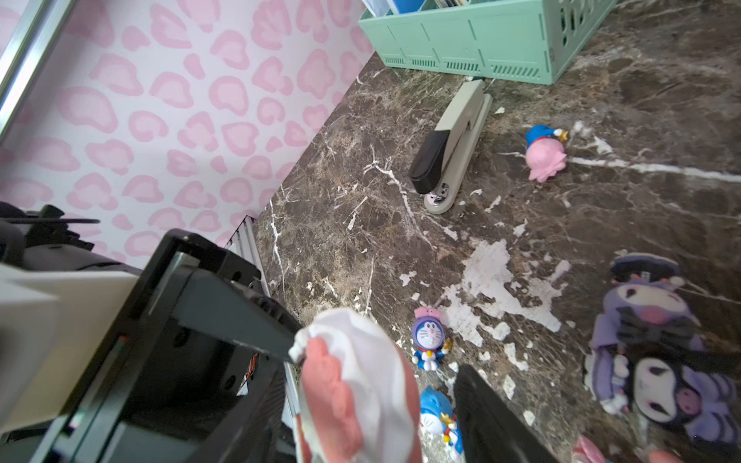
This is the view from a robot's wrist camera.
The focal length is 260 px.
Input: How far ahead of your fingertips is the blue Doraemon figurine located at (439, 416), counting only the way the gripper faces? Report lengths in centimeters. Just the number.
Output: 6.1
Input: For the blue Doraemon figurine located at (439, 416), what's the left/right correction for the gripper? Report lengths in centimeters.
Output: right by 5.5
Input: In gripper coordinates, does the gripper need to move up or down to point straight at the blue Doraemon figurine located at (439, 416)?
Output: down
